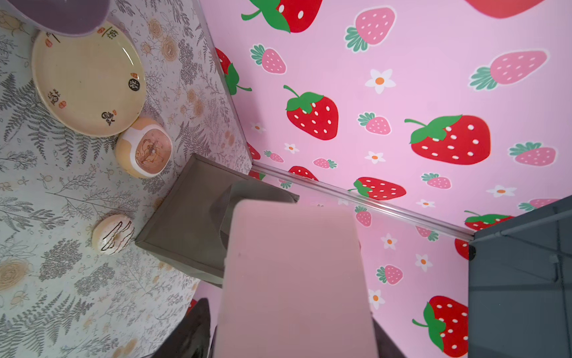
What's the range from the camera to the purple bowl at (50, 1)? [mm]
257
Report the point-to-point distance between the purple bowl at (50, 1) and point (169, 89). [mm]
203
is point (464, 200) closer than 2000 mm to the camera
Yep
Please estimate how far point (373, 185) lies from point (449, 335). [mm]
511
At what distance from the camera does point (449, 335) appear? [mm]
737
